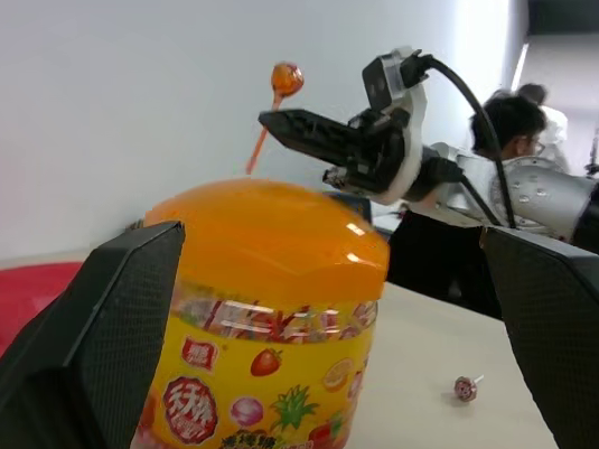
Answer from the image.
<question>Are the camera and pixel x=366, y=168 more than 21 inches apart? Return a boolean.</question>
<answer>False</answer>
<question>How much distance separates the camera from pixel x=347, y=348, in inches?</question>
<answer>Somewhere near 8.5 inches.</answer>
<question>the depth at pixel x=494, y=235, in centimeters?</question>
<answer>9.7 centimeters from the camera.</answer>
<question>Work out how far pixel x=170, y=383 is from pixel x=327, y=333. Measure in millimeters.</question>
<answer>About 86 millimeters apart.</answer>
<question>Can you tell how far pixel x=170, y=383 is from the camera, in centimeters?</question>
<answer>Around 22.6 centimeters.</answer>
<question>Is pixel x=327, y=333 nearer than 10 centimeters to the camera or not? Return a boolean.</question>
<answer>False</answer>
